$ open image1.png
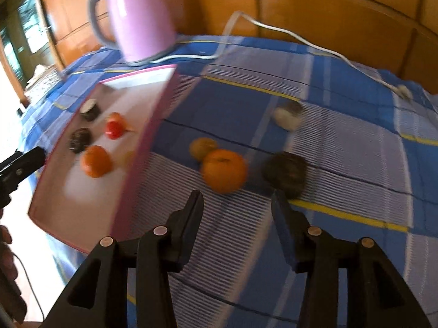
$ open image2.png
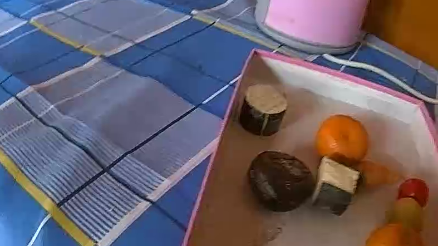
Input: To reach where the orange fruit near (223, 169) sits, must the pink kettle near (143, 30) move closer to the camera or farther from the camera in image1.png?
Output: Closer.
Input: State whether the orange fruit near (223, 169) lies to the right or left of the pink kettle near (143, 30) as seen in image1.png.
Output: Right.
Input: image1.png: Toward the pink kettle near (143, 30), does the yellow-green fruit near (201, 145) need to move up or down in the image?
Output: Up.
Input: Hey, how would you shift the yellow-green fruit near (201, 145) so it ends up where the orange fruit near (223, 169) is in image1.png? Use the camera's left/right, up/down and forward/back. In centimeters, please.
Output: Right: 2.5 cm, then down: 2.0 cm, then back: 3.1 cm.
